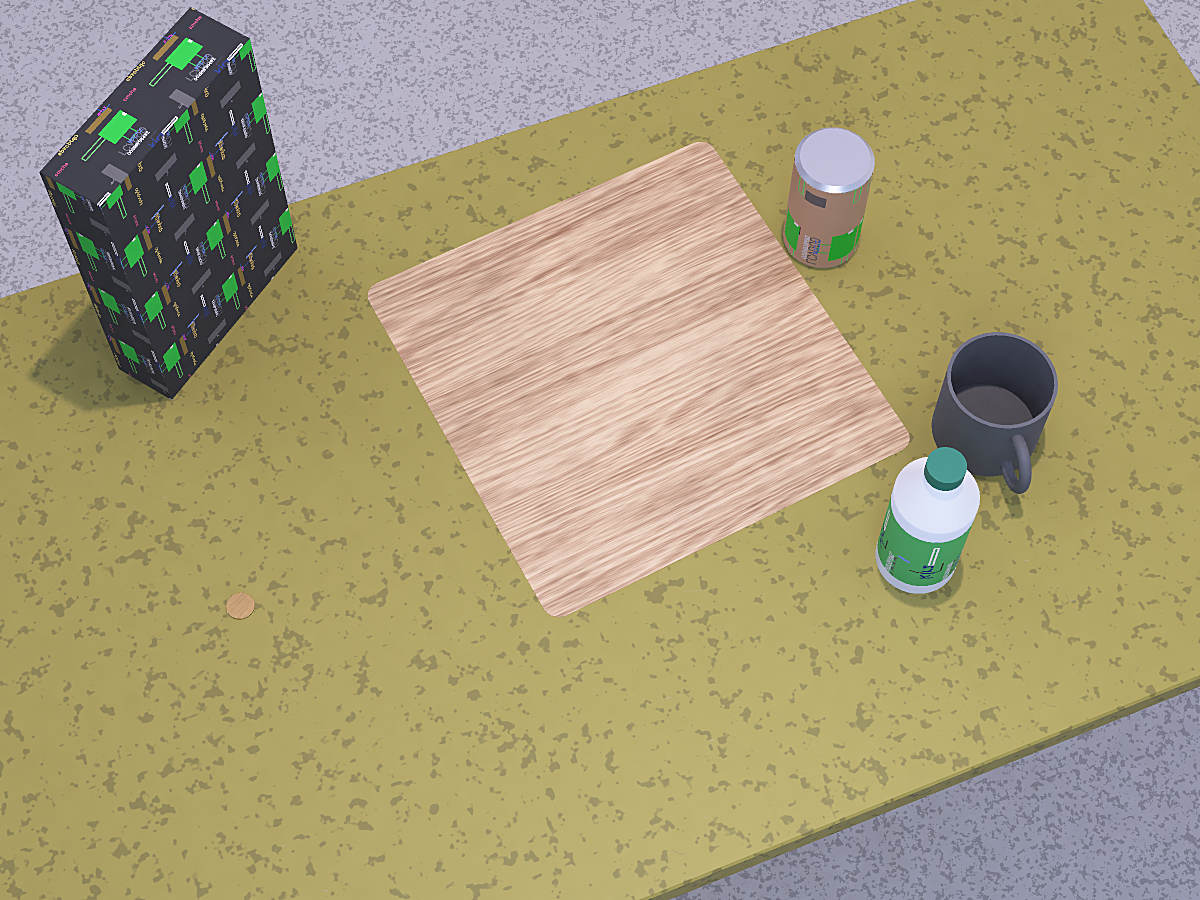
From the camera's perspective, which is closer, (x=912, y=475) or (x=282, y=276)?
(x=912, y=475)

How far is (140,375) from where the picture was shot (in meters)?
1.728

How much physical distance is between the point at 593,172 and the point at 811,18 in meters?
1.111

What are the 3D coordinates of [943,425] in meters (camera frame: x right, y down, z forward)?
(0.280, -0.020, 1.686)

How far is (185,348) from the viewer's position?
170.9 cm

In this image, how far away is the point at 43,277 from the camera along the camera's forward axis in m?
2.656

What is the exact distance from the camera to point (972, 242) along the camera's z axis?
181.1 cm

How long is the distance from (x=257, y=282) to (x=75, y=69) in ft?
3.881

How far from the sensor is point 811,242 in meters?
1.762

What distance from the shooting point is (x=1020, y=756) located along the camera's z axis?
1.617 metres

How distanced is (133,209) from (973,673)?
73.4 centimetres

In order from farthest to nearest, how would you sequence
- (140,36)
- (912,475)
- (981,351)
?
(140,36)
(981,351)
(912,475)

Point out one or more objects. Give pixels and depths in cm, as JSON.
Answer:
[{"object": "box", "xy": [175, 202], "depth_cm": 157.3}, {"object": "coin", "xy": [240, 606], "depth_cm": 164.7}]

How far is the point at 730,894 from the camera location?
2.291 meters

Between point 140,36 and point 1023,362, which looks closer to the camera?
point 1023,362

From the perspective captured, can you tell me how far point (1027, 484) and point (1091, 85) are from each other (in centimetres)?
45.0

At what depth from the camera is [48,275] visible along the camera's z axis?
265.7 cm

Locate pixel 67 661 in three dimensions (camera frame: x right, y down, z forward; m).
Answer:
(-0.418, 0.166, 1.627)
